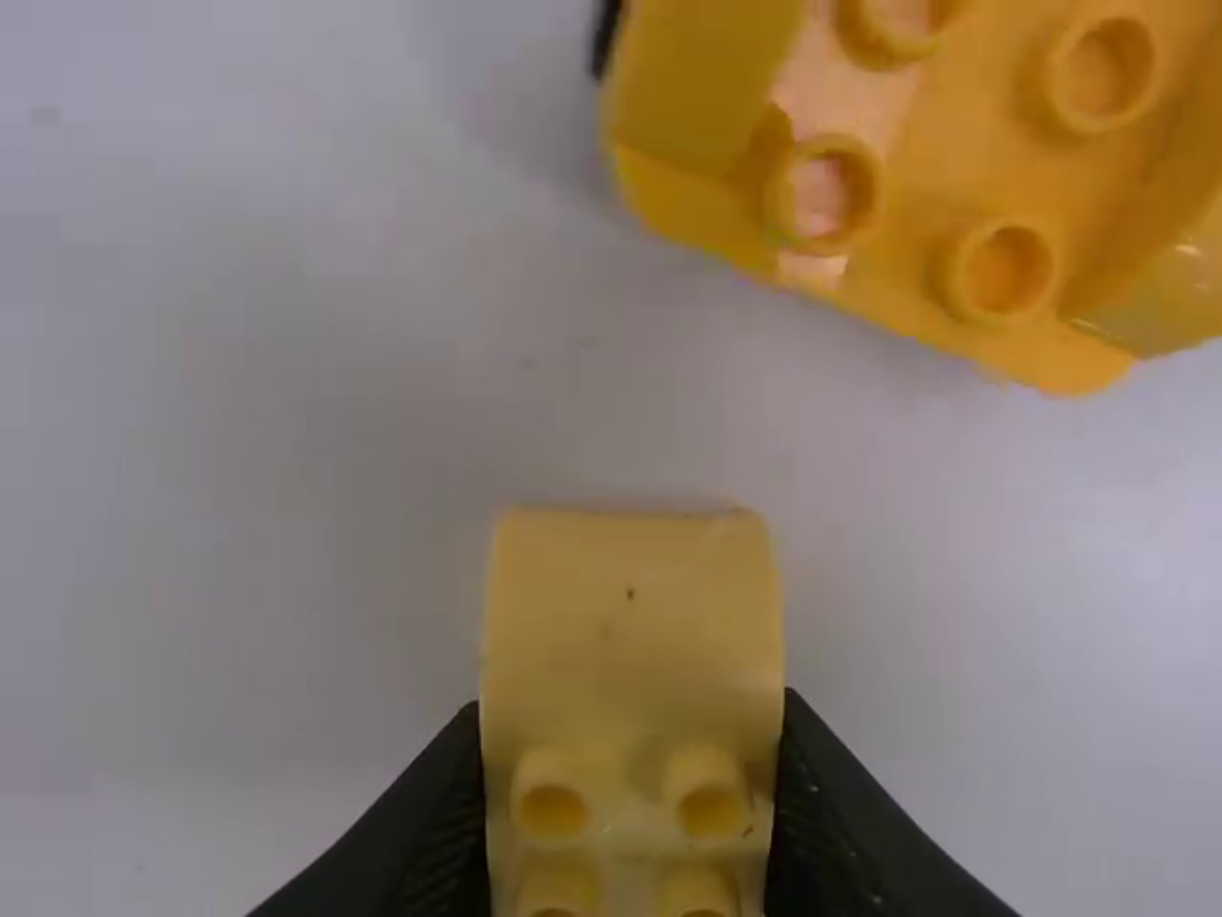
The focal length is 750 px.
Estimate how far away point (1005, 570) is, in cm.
9.7
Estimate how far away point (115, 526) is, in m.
0.090
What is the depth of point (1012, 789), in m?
0.108
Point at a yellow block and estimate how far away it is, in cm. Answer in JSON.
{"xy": [634, 679], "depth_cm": 7.4}
